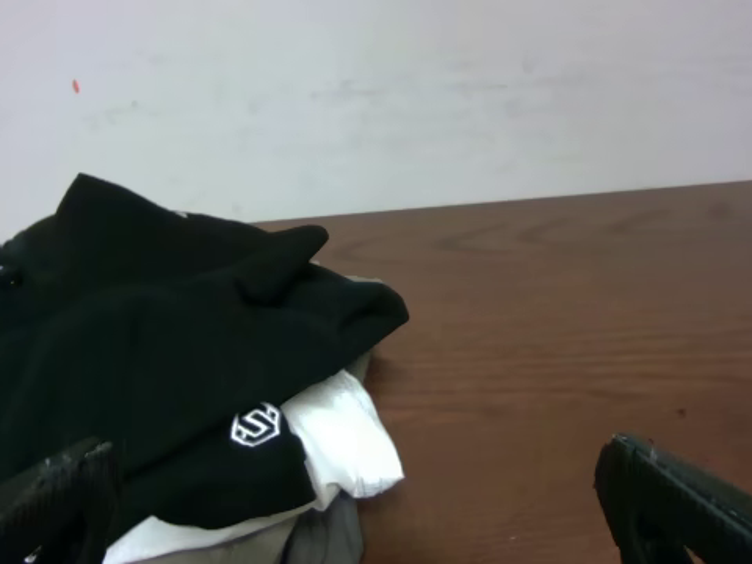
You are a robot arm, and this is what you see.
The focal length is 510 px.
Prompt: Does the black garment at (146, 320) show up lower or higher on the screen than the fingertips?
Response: Higher.

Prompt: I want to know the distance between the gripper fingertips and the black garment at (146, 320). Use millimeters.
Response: 127 millimeters.

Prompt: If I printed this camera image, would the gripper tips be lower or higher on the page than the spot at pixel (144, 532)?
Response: Higher.

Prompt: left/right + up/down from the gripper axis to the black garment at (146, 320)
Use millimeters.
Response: 80 millimeters to the left / 25 millimeters down.

